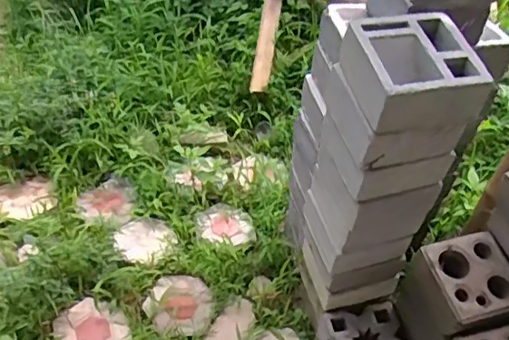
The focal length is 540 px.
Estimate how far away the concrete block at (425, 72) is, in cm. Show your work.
Endpoints: (342, 72), (490, 73)
Real span ≈ 26.7 cm
Apparent span = √((490 − 342)² + (73 − 72)²) = 148 px
Depth = focal length × real span / apparent span = 540 × 26.7 / 148 = 97.4 cm
